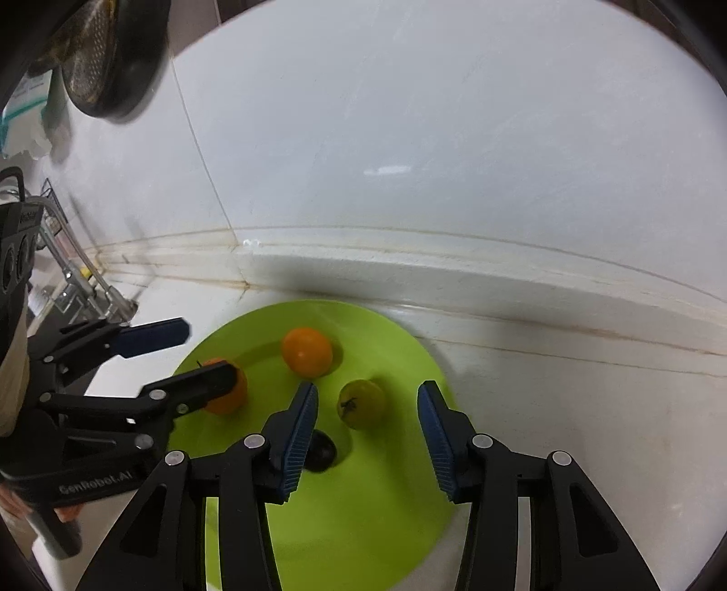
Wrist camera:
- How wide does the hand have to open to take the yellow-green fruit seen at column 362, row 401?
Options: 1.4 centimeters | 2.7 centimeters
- 2.7 centimeters
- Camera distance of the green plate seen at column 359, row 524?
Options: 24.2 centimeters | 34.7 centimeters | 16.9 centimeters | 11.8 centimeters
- 11.8 centimeters
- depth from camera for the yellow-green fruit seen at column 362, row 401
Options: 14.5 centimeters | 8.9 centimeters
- 14.5 centimeters
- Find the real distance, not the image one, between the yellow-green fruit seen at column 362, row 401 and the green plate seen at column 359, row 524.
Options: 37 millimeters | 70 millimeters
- 70 millimeters
